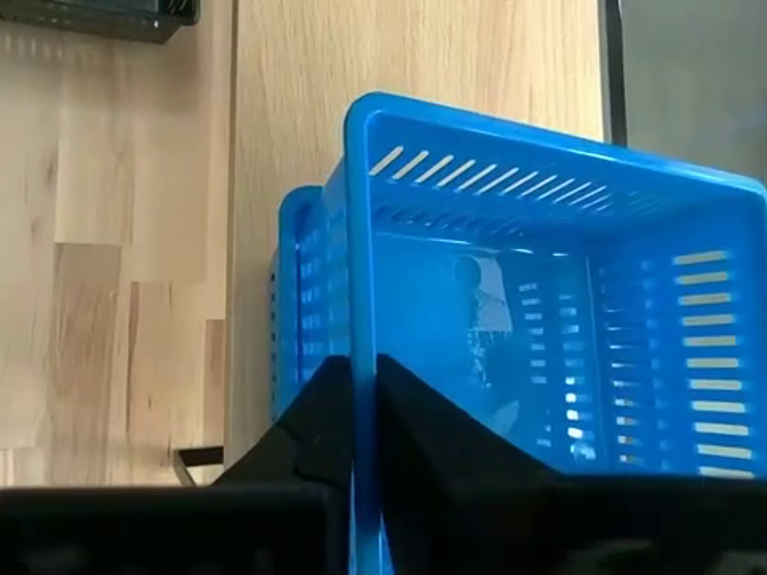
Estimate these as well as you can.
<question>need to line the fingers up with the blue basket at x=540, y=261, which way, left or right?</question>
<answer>right</answer>
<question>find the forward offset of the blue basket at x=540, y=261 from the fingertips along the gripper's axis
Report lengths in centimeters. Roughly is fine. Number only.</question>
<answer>10</answer>
